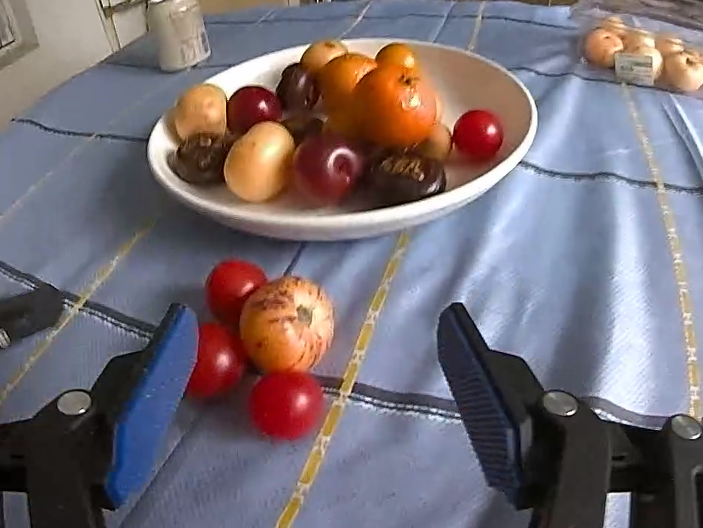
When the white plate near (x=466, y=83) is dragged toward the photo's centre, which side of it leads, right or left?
left
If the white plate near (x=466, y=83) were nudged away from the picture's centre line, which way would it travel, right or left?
right
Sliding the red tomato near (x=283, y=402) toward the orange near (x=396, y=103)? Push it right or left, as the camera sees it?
right
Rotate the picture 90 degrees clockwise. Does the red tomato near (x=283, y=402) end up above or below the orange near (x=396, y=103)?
above
